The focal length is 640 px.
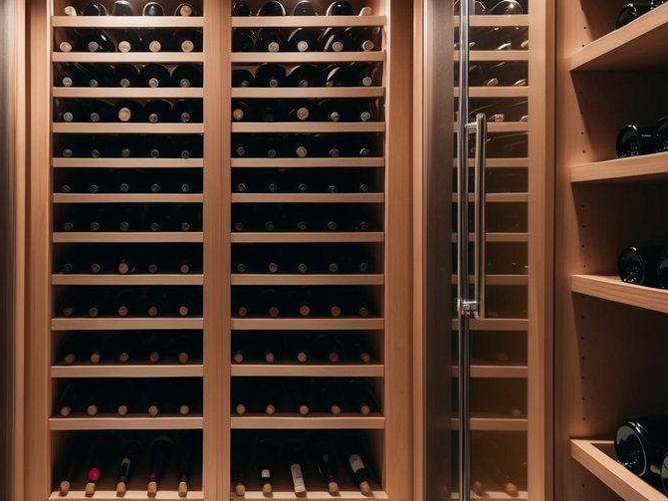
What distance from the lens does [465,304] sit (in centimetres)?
213

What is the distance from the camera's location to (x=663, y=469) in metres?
1.33

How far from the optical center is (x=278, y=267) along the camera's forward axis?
2.75m

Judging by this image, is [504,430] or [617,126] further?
[504,430]

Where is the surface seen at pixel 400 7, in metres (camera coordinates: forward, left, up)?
(2.69, -0.26, 0.99)

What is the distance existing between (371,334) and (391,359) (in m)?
0.19

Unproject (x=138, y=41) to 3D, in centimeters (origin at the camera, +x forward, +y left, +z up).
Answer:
(264, 84, 90)

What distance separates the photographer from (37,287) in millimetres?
2421

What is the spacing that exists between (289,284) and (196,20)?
1.14m

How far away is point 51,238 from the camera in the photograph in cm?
244

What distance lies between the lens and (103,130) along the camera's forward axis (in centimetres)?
245

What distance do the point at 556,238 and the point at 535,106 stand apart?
1.02 ft

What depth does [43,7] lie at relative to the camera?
2404mm

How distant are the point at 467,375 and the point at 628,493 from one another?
845 millimetres

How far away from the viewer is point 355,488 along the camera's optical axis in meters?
2.78

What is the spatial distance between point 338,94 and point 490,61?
0.81 meters

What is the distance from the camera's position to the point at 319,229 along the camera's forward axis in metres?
2.76

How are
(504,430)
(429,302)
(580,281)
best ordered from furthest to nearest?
(429,302), (504,430), (580,281)

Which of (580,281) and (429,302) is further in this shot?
(429,302)

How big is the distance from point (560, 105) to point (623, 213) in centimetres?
28

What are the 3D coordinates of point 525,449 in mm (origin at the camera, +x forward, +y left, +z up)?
(1734, -454, -489)

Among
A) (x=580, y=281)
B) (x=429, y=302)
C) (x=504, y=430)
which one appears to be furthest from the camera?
(x=429, y=302)

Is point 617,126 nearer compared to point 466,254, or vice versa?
point 617,126
